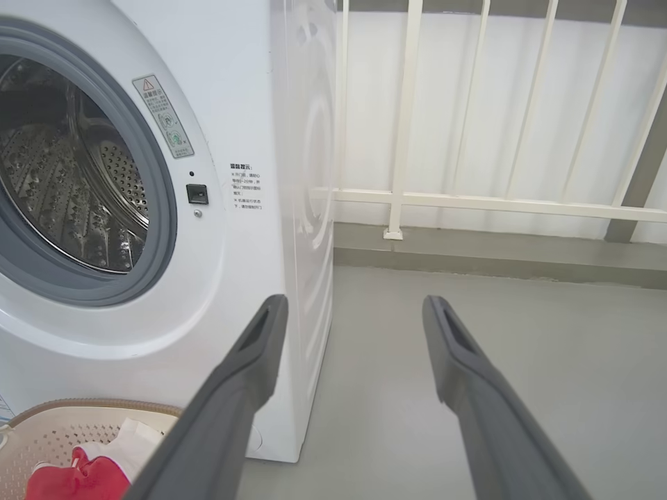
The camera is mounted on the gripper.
The camera is separated from the white railing at [524, 201] by 1135 mm.
Measured from the camera, the closer of the spot at pixel [435, 74] and the spot at pixel [108, 317] is the spot at pixel [108, 317].
Along the camera's viewing axis, the spot at pixel [562, 88] is 1040 mm out.
The camera sees the spot at pixel [55, 421] at a depth of 482 mm.
Looking through the camera, the spot at pixel [607, 132] is about 1074 mm away.
